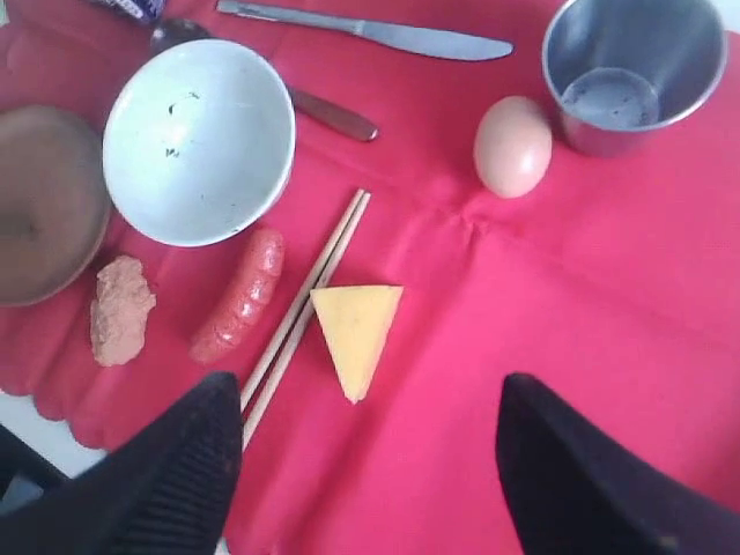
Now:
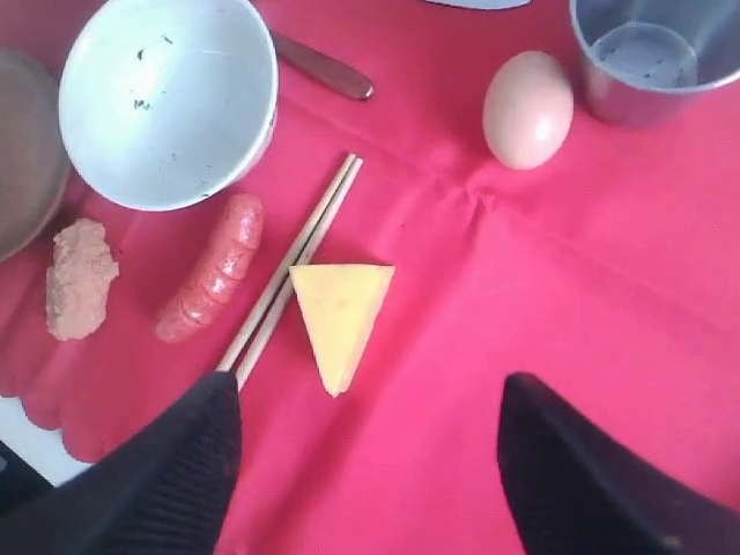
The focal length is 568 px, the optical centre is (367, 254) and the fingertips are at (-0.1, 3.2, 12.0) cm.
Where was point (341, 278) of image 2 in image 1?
[356, 297]
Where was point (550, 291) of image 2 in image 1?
[541, 302]
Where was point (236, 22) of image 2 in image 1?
[257, 80]
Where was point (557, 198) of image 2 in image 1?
[543, 221]
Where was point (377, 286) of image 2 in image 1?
[388, 303]
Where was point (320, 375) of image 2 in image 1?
[341, 384]
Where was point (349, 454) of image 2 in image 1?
[368, 456]
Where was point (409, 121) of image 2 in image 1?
[411, 159]
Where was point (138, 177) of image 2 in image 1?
[172, 216]
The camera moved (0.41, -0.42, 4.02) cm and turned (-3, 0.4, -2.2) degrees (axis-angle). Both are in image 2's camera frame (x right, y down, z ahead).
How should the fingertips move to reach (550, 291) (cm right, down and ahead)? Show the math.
In image 1: (541, 302)
Lens distortion: small
Corrected for the turn = (541, 302) rotated by (3, -0.4, 2.2) degrees = (535, 279)
Shift in x = 535 - 550 = -15 px
Pixels from centre = 535 - 367 = 168 px
Depth = (focal length * move right - pixels from centre * move ahead) / shift = (568 * 0.41 - 168 * 4.02) / (-15) = (232.88 - 675.36) / (-15) = -442.48 / (-15) = 29.5 cm
Right of the camera = (x - centre x) * depth / focal length = (550 - 367) * 29.5 / 568 = 9.5 cm
Down from the camera = (y - centre y) * depth / focal length = (291 - 254) * 29.5 / 568 = 1.9 cm
Offset = (right, down, depth) - fingertips = (9.5, 1.9, 29.5) - (-0.1, 3.2, 12.0) = (9.6, -1.3, 17.5) cm
If I closed now, would that point be between the fingertips? no
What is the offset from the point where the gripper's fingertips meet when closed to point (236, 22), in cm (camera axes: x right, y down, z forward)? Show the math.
In image 1: (257, 80)
Lens distortion: small
Corrected for the turn = (257, 80) rotated by (3, -0.4, 2.2) degrees = (258, 42)
Shift in x = 258 - 236 = 22 px
Pixels from centre = 258 - 367 = -109 px
Depth = (focal length * move right - pixels from centre * move ahead) / shift = (568 * 0.41 - (-109) * 4.02) / 22 = (232.88 - (-438.18)) / 22 = 671.06 / 22 = 30.5 cm
Right of the camera ~ -7.0 cm
Down from the camera ~ -12.3 cm
Offset = (right, down, depth) - fingertips = (-7.0, -12.3, 30.5) - (-0.1, 3.2, 12.0) = (-6.9, -15.5, 18.5) cm
If I closed now, would that point be between the fingertips? no
